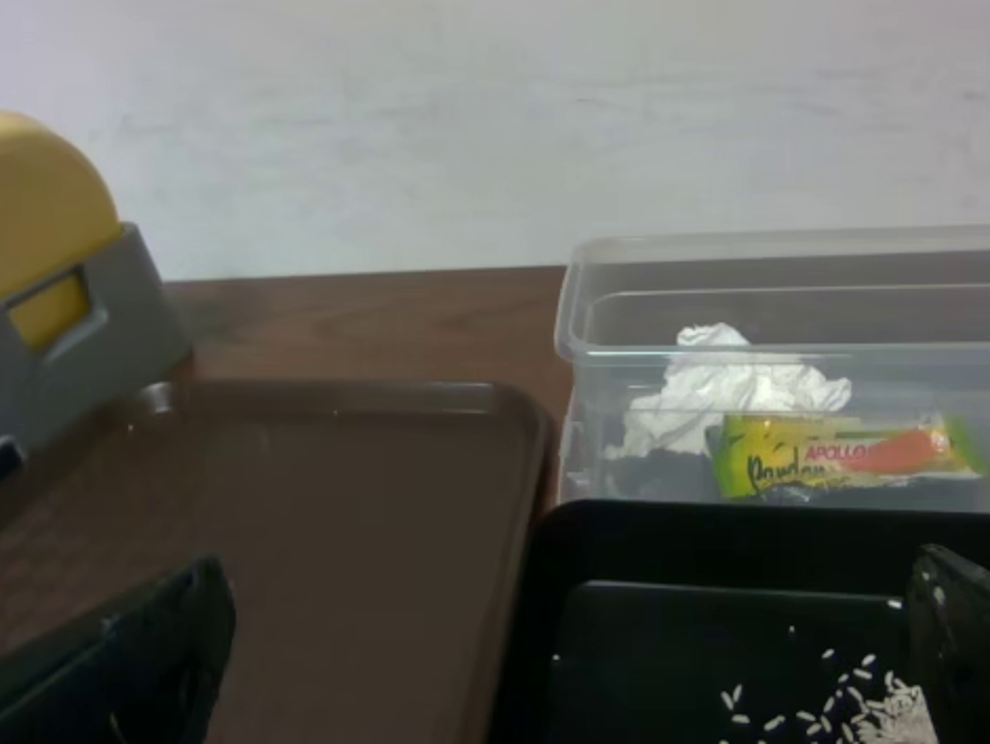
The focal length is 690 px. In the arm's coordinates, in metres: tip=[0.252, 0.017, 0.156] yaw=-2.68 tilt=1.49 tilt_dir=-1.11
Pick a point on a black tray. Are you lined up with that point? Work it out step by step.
Black tray: at (670, 586)
Spot straight below the gripper: below the picture
Gap right in the picture: about 0.035 m
Gap up in the picture: about 0.150 m
Picture right, in the arm's axes = (cos(yaw), sin(yaw)) = (cos(-2.68), sin(-2.68)) = (-0.895, -0.445)
Picture up, in the arm's axes = (-sin(yaw), cos(yaw)) = (0.445, -0.895)
Move = gap right * picture right + gap up * picture up = 0.035 * (-0.895, -0.445) + 0.150 * (0.445, -0.895) = (0.035, -0.150) m
New position = tip + move = (0.252, 0.017) + (0.035, -0.150) = (0.287, -0.133) m
Length of the move = sqrt(0.035^2 + (-0.150)^2) = 0.154 m
Lined up (within 0.02 m)? 0.154 >= 0.02, so no
